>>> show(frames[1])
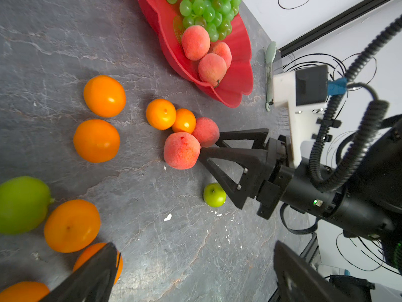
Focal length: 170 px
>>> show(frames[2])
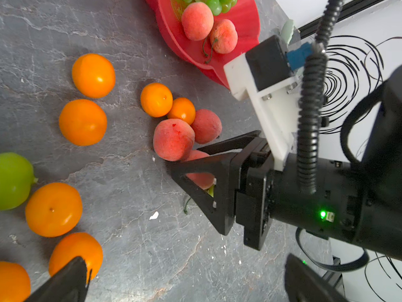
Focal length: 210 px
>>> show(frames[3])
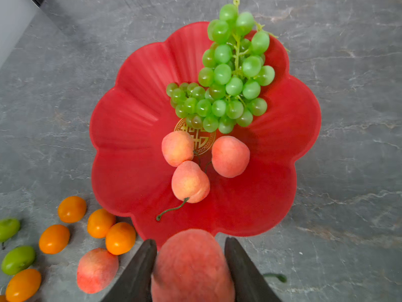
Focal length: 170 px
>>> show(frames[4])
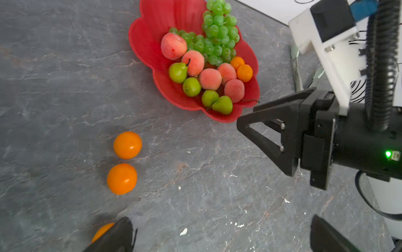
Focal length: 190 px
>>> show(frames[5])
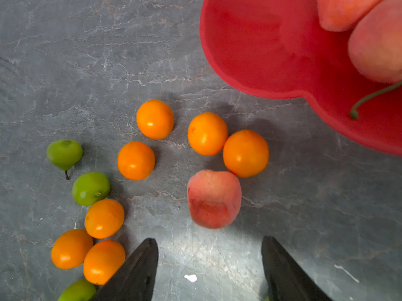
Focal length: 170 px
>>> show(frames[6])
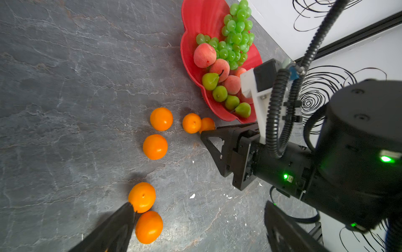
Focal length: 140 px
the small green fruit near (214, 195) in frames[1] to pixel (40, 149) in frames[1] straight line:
18.1 cm.
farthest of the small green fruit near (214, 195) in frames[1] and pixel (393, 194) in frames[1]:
The small green fruit near (214, 195) in frames[1].
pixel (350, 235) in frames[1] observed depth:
19.9 cm.
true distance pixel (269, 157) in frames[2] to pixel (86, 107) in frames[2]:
14.3 cm.
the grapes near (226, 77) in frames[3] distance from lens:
17.3 cm.
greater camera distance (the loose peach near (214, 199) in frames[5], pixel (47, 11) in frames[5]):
Pixel (47, 11) in frames[5].
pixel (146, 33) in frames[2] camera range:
23.5 cm.
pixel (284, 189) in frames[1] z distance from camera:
16.9 cm.
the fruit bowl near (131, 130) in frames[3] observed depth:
23.6 cm.
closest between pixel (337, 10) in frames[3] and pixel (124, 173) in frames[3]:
Pixel (124, 173) in frames[3].
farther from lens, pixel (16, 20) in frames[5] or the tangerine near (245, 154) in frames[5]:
Pixel (16, 20) in frames[5].
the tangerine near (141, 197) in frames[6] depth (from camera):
16.6 cm.
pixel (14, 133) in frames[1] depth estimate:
11.3 cm.
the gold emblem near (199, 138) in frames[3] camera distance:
23.0 cm.
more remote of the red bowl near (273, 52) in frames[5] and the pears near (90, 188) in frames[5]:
The pears.
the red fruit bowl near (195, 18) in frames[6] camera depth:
27.7 cm.
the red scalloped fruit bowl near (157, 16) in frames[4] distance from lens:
33.7 cm.
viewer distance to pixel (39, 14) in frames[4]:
28.2 cm.
